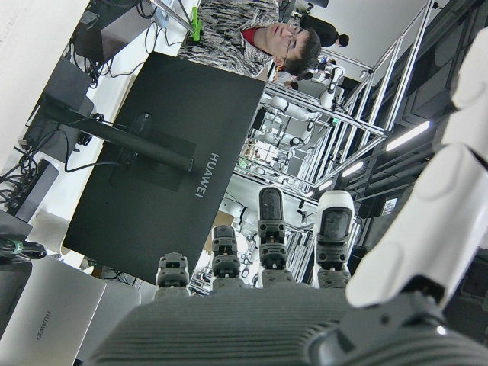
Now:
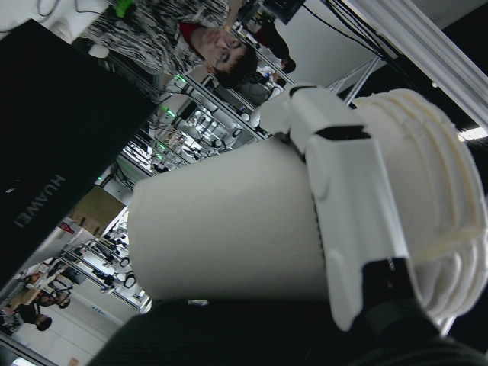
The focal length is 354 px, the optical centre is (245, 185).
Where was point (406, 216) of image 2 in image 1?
out of view
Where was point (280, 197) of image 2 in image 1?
out of view
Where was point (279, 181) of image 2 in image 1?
out of view
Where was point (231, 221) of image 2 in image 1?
out of view
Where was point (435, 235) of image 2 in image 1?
out of view
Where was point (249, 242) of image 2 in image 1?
out of view
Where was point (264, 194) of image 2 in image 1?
out of view
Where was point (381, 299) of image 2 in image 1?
on the gripper
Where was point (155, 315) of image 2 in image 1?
on the gripper
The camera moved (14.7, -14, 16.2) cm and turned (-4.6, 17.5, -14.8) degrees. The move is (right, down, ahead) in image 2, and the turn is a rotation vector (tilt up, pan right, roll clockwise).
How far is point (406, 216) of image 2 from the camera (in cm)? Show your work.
In image 1: out of view, so can't triangulate
Depth: about 10.1 cm
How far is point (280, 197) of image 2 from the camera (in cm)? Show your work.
In image 1: out of view, so can't triangulate
Depth: about 10.6 cm
